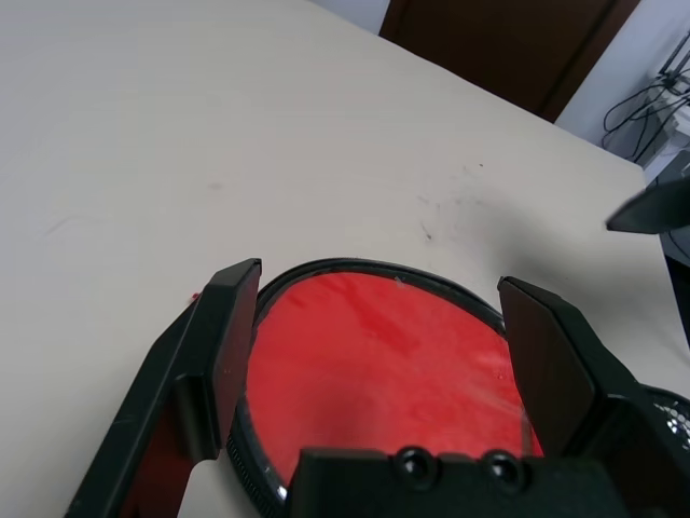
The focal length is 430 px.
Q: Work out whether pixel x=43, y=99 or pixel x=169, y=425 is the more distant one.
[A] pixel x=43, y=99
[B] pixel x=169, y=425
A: [A] pixel x=43, y=99
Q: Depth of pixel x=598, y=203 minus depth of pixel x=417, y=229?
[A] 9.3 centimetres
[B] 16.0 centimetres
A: [B] 16.0 centimetres
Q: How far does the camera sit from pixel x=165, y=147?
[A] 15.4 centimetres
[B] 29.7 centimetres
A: [B] 29.7 centimetres
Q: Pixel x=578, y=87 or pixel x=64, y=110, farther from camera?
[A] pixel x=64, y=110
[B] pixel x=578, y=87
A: [B] pixel x=578, y=87
